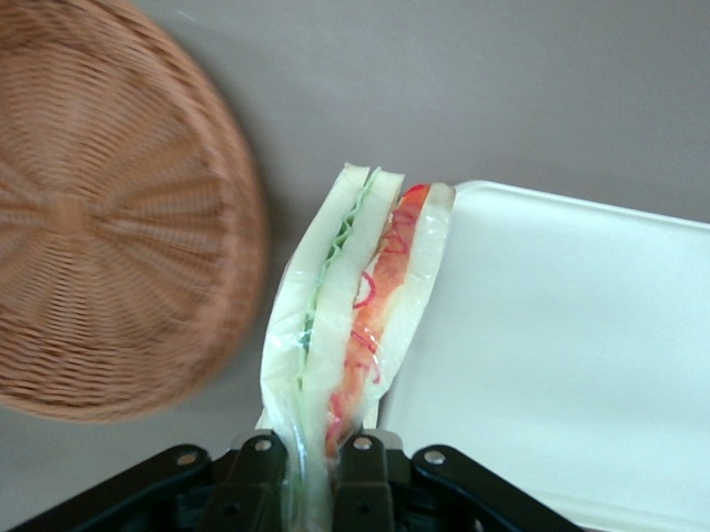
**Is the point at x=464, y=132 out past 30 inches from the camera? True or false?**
False

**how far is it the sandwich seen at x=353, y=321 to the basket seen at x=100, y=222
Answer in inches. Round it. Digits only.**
10

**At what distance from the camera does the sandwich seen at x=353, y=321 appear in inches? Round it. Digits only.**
5

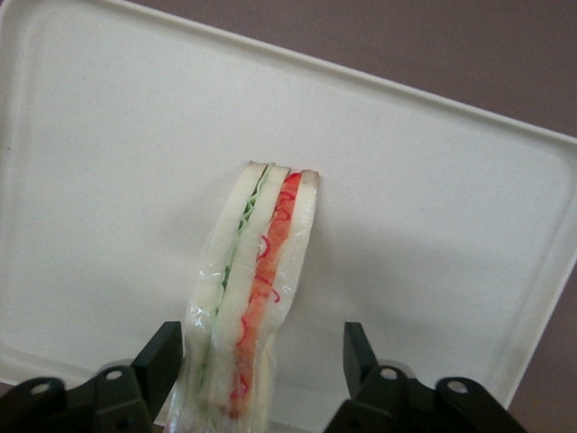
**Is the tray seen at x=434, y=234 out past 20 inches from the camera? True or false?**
False

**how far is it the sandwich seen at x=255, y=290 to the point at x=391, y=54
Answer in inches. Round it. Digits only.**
6

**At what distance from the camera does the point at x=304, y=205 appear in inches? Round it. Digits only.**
8

